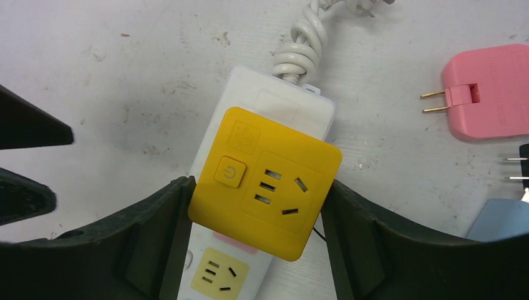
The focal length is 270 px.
Advising a photographer using on-camera flash on two matching objects: which risks being underexposed, the pink adapter or the yellow plug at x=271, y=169? the pink adapter
Which vertical edge of the picture, left or right, is furthest from the pink adapter? left
Suppose you list the objects from nearest to farthest relative to the camera. Is the yellow plug listed earlier than the pink adapter? yes
Taking error as where the robot ended minus where it should be, in image x increasing rightward: if it should be at the pink adapter but ended at the yellow plug, is the error negative or positive? negative
In top-left-origin pixel coordinates, would checking whether the y of the pink adapter is below the y of the yellow plug numerically return true? yes
